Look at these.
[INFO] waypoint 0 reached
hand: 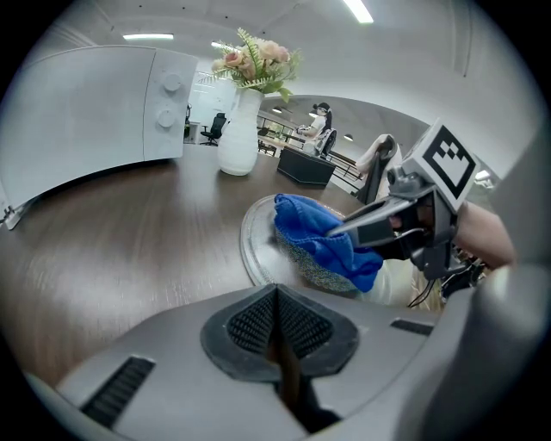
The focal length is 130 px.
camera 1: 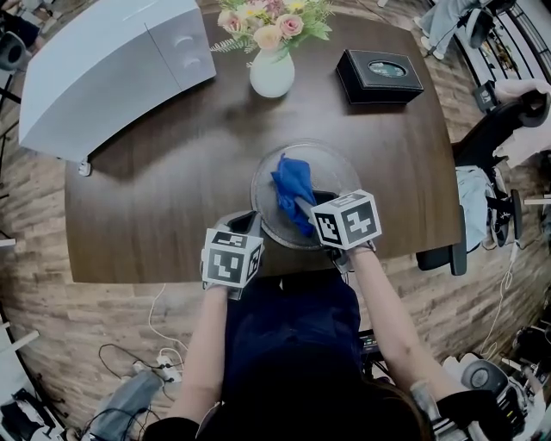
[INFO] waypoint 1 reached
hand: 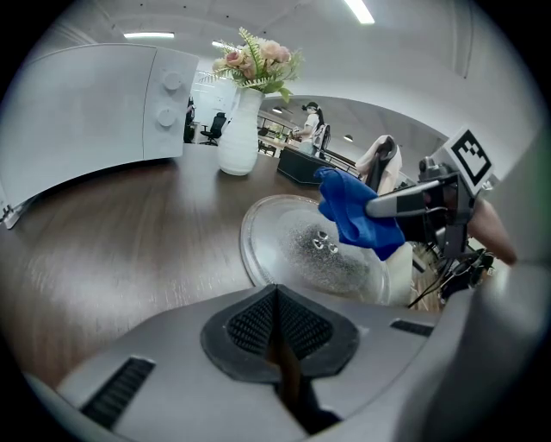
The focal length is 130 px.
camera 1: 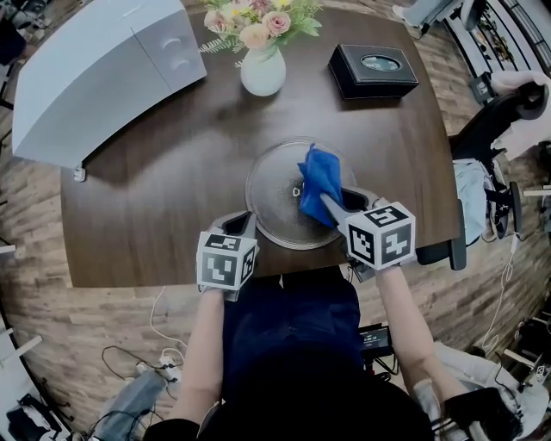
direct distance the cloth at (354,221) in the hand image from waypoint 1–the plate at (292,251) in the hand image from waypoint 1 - 92 millimetres
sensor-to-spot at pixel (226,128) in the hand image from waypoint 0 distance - 258 millimetres
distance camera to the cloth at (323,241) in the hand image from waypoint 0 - 134 millimetres
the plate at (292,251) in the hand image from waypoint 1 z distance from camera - 163 millimetres
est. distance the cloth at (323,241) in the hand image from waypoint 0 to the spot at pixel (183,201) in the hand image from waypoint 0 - 210 millimetres
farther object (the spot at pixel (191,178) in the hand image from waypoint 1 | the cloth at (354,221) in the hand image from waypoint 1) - the spot at pixel (191,178) in the hand image from waypoint 1
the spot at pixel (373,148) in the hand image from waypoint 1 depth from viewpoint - 640 millimetres
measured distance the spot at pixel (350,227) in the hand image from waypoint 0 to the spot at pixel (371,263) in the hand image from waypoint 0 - 53 millimetres
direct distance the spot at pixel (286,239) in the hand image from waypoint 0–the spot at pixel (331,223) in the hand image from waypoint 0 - 60 millimetres
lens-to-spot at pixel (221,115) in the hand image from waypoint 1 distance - 3515 millimetres
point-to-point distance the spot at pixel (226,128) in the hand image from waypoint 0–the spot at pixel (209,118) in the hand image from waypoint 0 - 4955 millimetres
